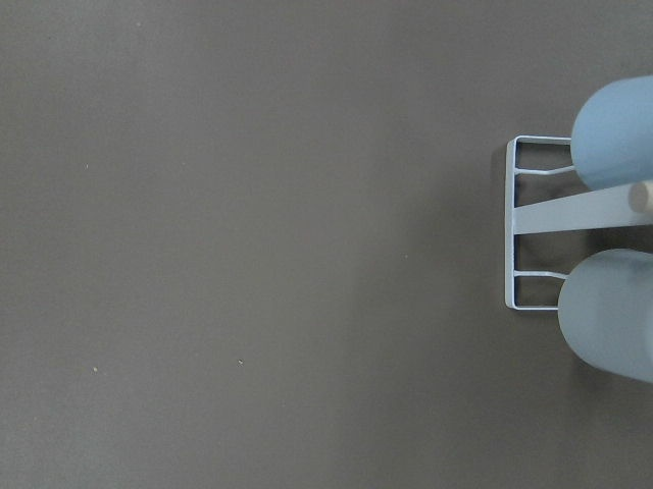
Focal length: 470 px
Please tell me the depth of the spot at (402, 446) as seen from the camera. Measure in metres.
0.359m from the camera.

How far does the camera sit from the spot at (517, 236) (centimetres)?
That's 36.3cm.

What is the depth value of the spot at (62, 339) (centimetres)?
35.4cm from the camera.

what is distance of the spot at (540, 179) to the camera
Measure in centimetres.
36.7cm from the camera.

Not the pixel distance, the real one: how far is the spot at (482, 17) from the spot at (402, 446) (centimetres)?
Estimated: 33.5cm.

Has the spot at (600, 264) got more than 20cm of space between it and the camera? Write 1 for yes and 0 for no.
1

